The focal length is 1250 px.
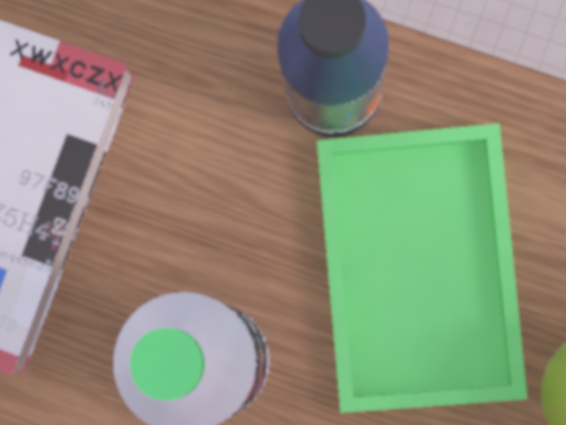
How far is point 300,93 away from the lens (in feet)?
2.02

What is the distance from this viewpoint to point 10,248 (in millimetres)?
684

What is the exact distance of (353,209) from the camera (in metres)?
0.70

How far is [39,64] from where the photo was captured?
695 millimetres

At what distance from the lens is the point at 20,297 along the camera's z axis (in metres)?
0.68

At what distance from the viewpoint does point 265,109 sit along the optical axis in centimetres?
71.4

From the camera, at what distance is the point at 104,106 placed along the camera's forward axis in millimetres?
691
